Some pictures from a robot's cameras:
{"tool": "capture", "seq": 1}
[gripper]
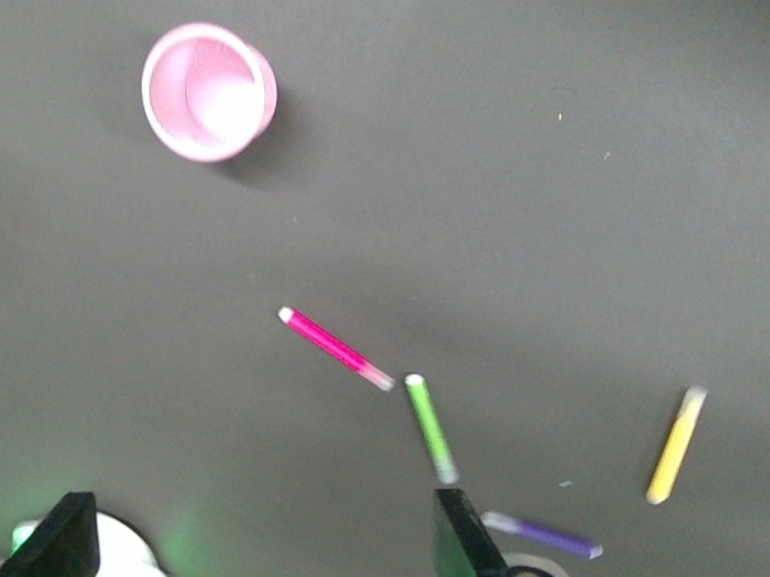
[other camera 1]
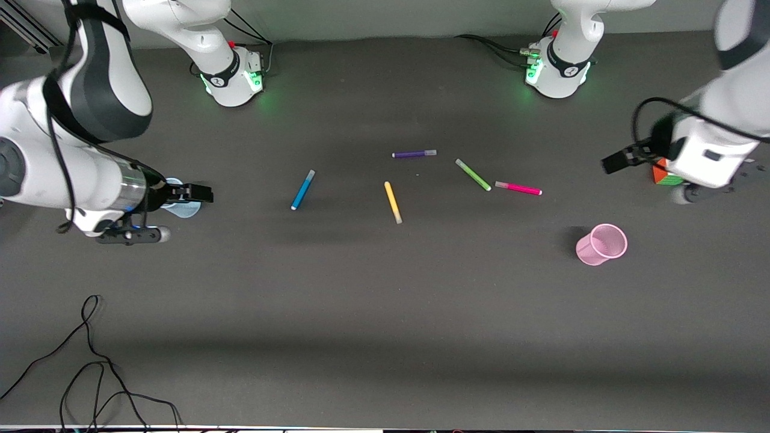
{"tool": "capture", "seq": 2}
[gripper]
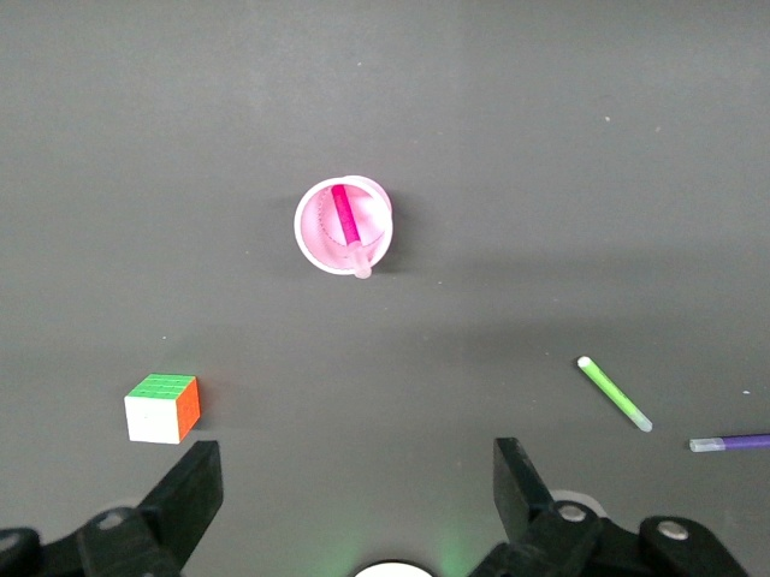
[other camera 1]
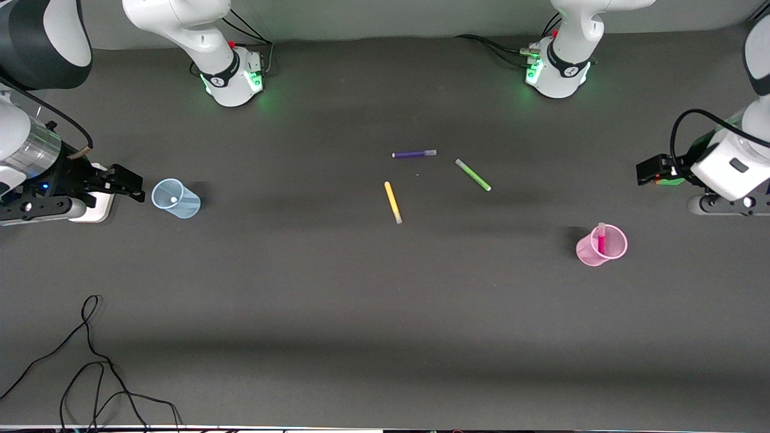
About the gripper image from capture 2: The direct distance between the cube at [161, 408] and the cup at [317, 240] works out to 10.8 in.
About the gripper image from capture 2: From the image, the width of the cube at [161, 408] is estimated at 3.4 in.
